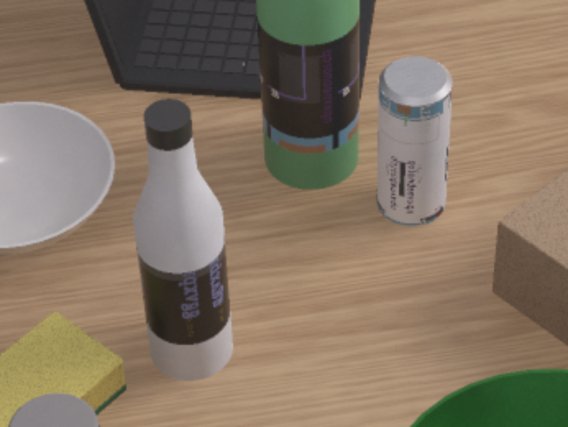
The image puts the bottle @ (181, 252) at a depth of 3.7 feet.
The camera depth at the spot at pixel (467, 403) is 3.8 feet.
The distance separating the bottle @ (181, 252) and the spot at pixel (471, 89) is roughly 1.3 feet.
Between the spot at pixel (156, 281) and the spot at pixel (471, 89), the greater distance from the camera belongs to the spot at pixel (471, 89).
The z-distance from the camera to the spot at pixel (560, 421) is 3.8 feet.
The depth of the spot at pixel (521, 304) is 4.1 feet.
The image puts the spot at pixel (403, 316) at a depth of 4.1 feet.
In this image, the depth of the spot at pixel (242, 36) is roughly 4.8 feet.
